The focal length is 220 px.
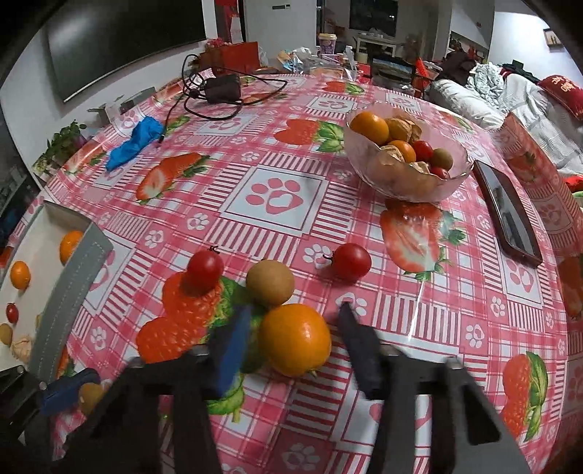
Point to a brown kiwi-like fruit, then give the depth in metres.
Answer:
(269, 282), 0.113 metres

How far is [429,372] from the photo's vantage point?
2.41 inches

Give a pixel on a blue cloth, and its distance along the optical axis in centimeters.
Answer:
(133, 142), 24.6 centimeters

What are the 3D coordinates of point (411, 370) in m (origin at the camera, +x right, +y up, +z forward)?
(0.040, -0.041, 0.061)

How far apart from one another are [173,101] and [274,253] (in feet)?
1.532

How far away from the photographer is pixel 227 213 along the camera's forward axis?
169mm

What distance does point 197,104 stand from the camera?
0.345 metres

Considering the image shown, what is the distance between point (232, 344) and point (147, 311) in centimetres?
8.5

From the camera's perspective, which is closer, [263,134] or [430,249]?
[430,249]

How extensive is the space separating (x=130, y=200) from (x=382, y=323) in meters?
0.251

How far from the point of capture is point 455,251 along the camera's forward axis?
0.146 metres

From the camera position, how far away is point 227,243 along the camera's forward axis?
15.3 cm

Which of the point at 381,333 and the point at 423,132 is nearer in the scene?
the point at 381,333

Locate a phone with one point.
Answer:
(508, 215)

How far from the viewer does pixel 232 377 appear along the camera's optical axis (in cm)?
7.2

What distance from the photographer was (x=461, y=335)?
0.110 m

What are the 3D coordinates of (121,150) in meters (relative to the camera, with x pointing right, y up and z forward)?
(-0.260, 0.150, 0.240)

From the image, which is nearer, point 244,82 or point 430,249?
point 430,249

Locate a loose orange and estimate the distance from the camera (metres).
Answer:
[296, 339], 0.089 metres

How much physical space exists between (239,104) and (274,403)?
399 mm

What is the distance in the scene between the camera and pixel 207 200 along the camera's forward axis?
0.585 ft
